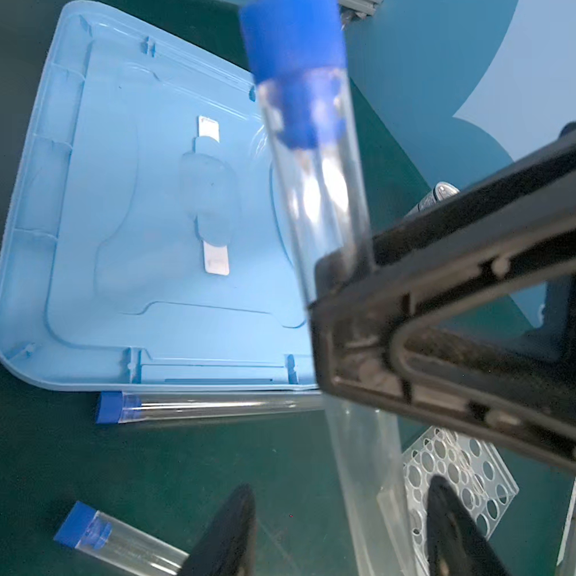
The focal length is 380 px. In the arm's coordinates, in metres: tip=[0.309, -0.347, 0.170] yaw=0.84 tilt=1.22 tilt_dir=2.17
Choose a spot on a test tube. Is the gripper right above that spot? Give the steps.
Test tube: pixel (93, 533)
Where the gripper would land: (336, 501)
Error right in the picture ≈ -0.035 m
Error up in the picture ≈ 0.009 m (measured parallel to the ground, though from here the point appears below the landing spot)
Picture right, in the arm's axes = (cos(yaw), sin(yaw)) = (cos(0.84), sin(0.84)) = (0.667, 0.745)
Picture up, in the arm's axes = (-sin(yaw), cos(yaw)) = (-0.745, 0.667)
Move = error right · picture right + error up · picture up = -0.035 · (0.667, 0.745) + 0.009 · (-0.745, 0.667) = (-0.030, -0.020) m
Goal = tip + move = (0.309, -0.347) + (-0.030, -0.020) = (0.279, -0.367) m
Length of the move = √((-0.030)² + (-0.020)²) = 0.036 m
Lined up (within 0.02 m)? 0.036 ≥ 0.02, so no
